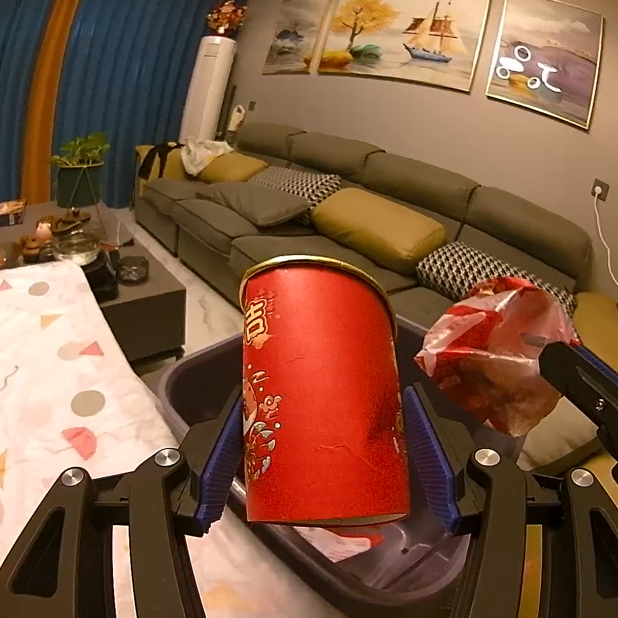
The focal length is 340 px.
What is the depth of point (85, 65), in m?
1.674
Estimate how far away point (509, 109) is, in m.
1.373
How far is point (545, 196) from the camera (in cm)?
138.6
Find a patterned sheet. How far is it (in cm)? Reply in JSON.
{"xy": [81, 405], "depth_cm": 20.9}
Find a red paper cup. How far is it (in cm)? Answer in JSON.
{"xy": [321, 390], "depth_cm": 9.0}
